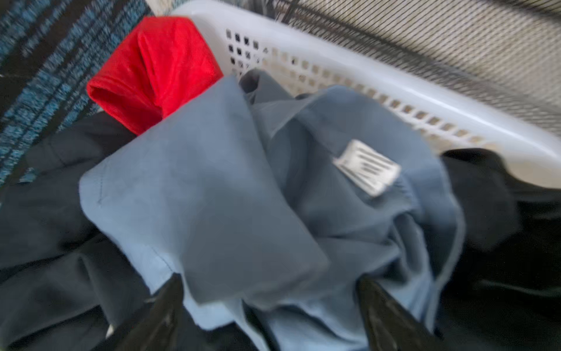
Where in the image can you see the white perforated basket? Return JSON. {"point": [349, 76]}
Point to the small white label. Return JSON. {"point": [367, 167]}
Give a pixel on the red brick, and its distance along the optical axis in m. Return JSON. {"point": null, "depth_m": null}
Point to a red garment, then give the depth in m. Return JSON. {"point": [152, 69], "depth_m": 0.178}
